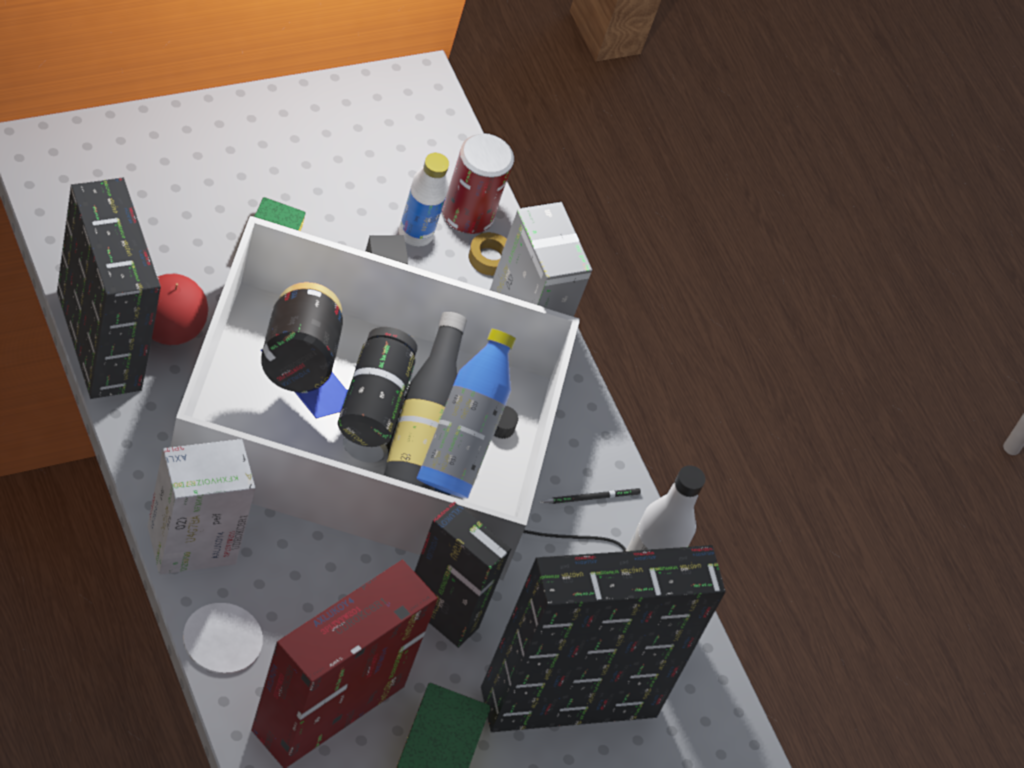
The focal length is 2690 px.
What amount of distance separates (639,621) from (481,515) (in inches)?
10.26

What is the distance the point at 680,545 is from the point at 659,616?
192 mm

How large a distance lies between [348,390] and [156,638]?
94.4cm

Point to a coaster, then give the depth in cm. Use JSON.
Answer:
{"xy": [222, 638], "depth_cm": 292.4}

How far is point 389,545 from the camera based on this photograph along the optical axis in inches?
119.77

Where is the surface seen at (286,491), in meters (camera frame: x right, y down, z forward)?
(-0.252, 0.120, 3.002)

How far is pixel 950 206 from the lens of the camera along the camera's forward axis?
4658mm

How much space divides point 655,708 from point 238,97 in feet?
3.168

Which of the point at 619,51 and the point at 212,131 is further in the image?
the point at 619,51

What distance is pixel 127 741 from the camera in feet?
12.269

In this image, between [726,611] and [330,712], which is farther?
[726,611]

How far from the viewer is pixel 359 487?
296.5 cm

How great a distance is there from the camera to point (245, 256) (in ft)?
10.309

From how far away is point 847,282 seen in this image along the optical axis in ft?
14.788

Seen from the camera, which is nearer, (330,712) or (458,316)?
(330,712)

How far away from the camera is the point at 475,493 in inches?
122.24

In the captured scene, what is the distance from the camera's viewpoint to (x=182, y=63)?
331.0cm

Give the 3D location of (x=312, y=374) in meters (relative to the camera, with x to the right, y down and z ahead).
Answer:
(-0.221, -0.010, 2.973)
